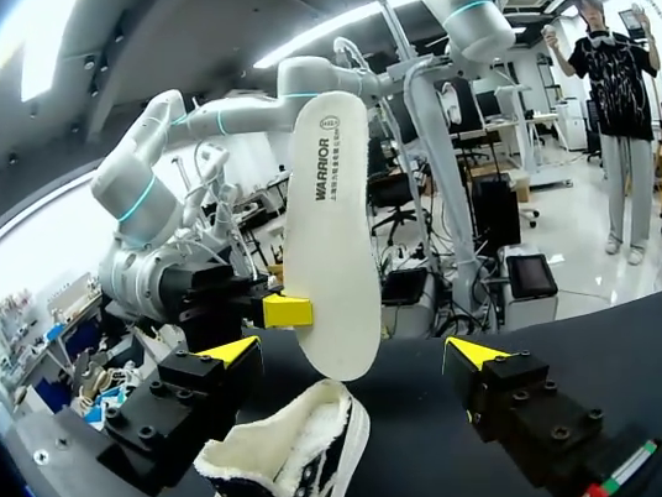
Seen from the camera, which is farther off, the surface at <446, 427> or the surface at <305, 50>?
surface at <305, 50>
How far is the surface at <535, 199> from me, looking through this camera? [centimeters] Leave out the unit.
207.7
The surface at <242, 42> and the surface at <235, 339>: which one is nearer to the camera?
surface at <235, 339>
